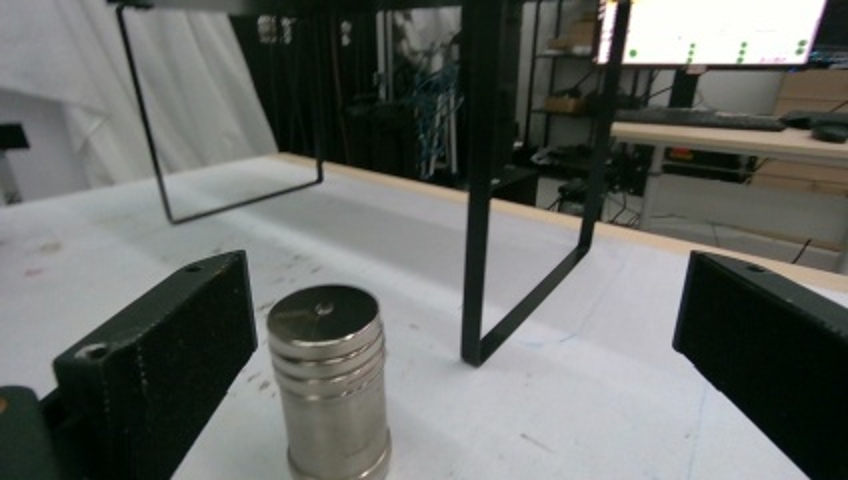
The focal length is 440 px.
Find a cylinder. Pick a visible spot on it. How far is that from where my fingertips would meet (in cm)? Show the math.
Where the fingertips would meet: at (458, 272), depth ~ 11.2 cm
Cylinder: at (327, 385), depth ~ 14.1 cm
Ahead = object depth - fingertip depth = 14.1 - 11.2 = 2.9 cm
Right of the fingertips ~ -4.0 cm
Down from the fingertips ~ 3.9 cm
Distance = sqrt(ahead**2 + right**2 + down**2) = sqrt(2.9**2 + (-4.0)**2 + 3.9**2) = 6.3 cm
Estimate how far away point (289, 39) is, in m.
2.04
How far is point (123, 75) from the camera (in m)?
1.59
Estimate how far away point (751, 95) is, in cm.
231.0
